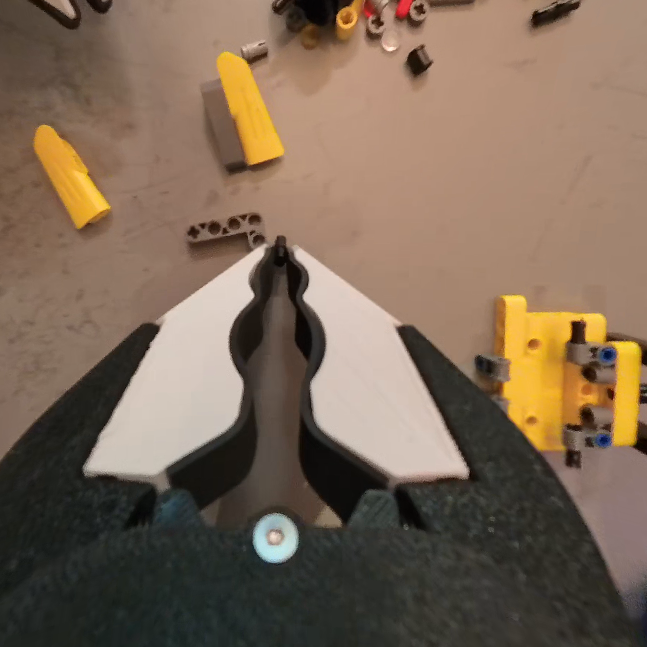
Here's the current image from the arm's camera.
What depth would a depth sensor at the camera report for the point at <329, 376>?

~0.084 m

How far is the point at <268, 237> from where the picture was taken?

~0.157 m

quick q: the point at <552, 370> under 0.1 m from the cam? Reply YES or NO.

NO

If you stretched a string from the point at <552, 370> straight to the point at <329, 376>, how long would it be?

~0.125 m

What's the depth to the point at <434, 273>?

~0.167 m

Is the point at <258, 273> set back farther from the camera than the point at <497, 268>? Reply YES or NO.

NO

